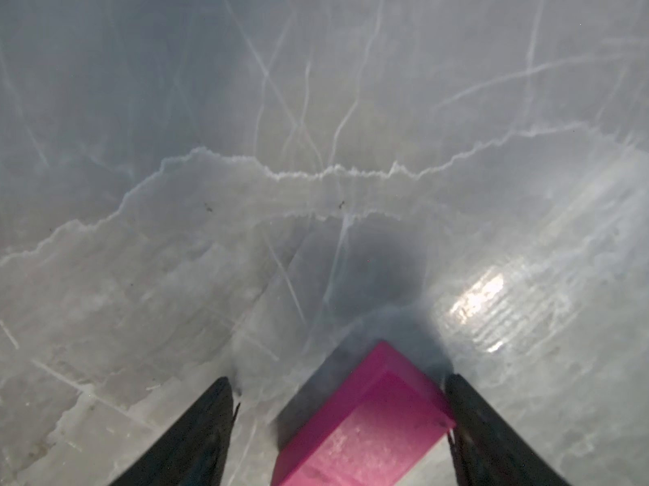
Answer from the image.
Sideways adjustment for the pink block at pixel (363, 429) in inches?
0.3 inches right

